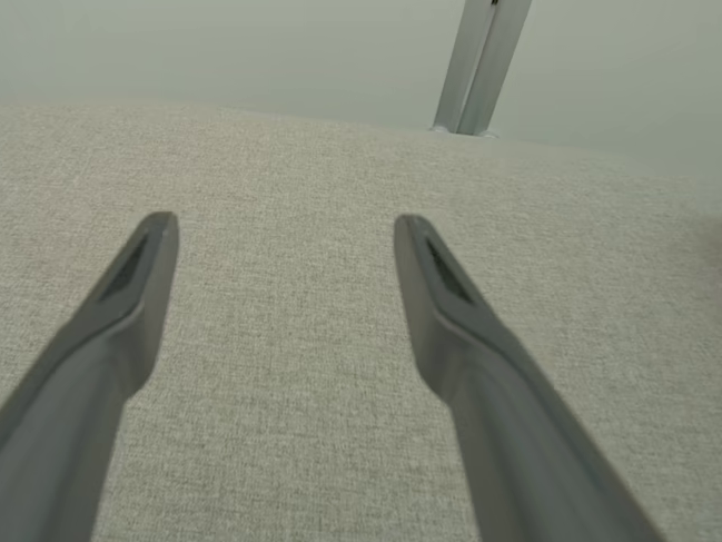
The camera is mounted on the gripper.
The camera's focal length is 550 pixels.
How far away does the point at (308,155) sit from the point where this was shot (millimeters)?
364 mm.
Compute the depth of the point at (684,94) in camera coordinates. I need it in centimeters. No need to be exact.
75 cm.
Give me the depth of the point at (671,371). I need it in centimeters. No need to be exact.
26 cm.
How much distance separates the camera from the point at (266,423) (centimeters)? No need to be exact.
21 cm.
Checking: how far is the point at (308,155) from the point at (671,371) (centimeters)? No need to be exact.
23 cm.
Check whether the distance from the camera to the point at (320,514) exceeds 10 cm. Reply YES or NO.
YES.
